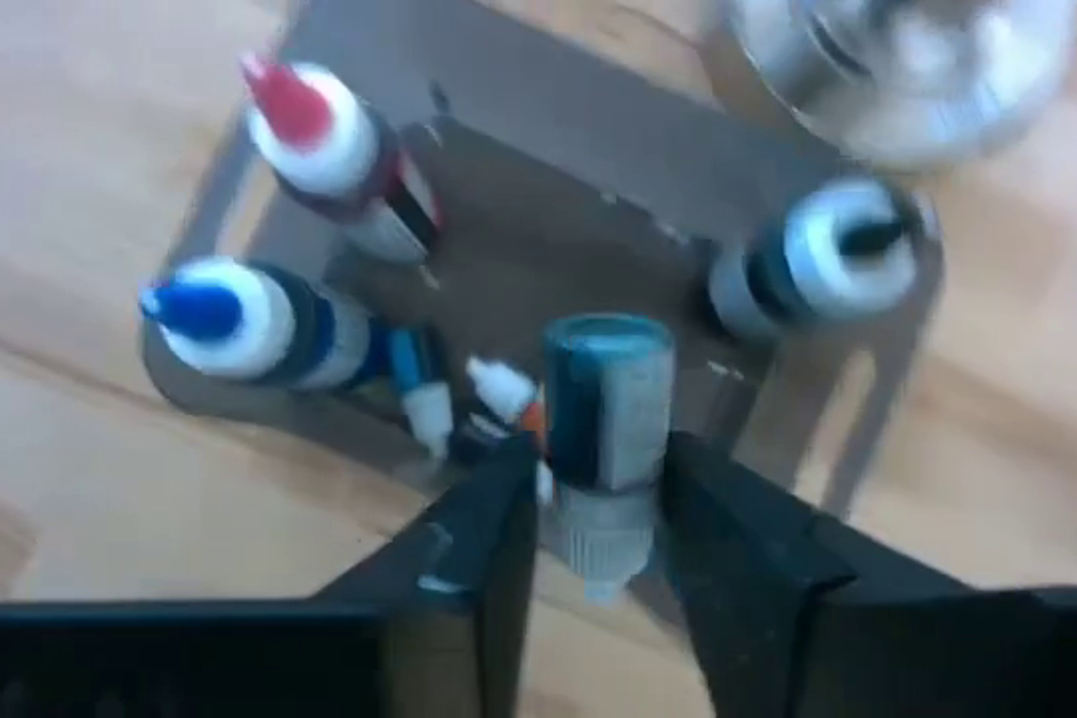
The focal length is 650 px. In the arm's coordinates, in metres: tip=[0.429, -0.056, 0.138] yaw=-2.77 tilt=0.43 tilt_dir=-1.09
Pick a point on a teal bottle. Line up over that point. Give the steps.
Teal bottle: at (609, 399)
Spot straight below the gripper: (612, 468)
Gap right in the image ≈ -0.001 m
Gap up in the image ≈ 0.011 m
Image right, in the arm's axes = (cos(yaw), sin(yaw)) = (cos(-2.77), sin(-2.77)) = (-0.932, -0.363)
Image up, in the arm's axes = (-sin(yaw), cos(yaw)) = (0.363, -0.932)
Move = gap right · image right + gap up · image up = -0.001 · (-0.932, -0.363) + 0.011 · (0.363, -0.932) = (0.005, -0.010) m
Target = tip + move = (0.429, -0.056) + (0.005, -0.010) = (0.434, -0.066) m
Length of the move = √(0.005² + (-0.010)²) = 0.011 m
Lined up before moving (within 0.02 m)? 0.011 < 0.02, so yes
